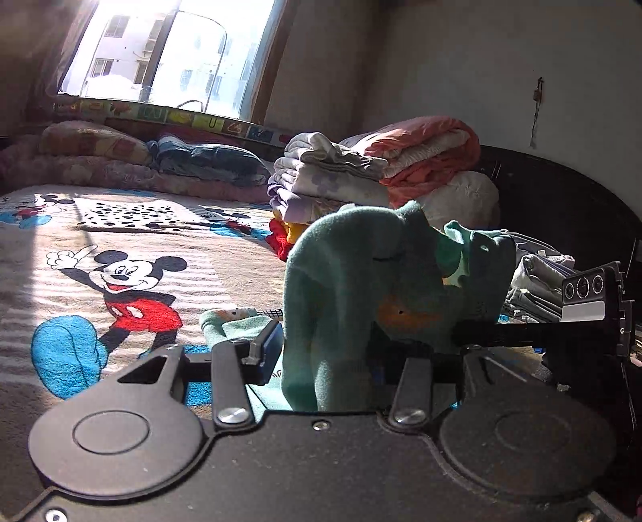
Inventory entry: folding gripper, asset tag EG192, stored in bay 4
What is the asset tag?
The asset tag is EG192.
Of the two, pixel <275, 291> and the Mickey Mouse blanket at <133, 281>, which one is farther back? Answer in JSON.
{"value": "pixel <275, 291>"}
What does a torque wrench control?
How tightly a fastener is turned
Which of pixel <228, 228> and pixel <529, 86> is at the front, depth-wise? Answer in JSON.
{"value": "pixel <228, 228>"}
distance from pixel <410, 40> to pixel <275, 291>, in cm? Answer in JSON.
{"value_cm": 213.4}
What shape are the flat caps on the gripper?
They are round, like discs.
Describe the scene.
A black gripper is in front of a bunched-up light green item in a sunlit bedroom. Behind it is a bed with a cartoon-patterned blanket, pillows and a stack of folded bedding. A bright window shows a pale building outside.
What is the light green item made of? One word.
Fabric
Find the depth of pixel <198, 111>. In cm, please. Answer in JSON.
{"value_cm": 148.9}
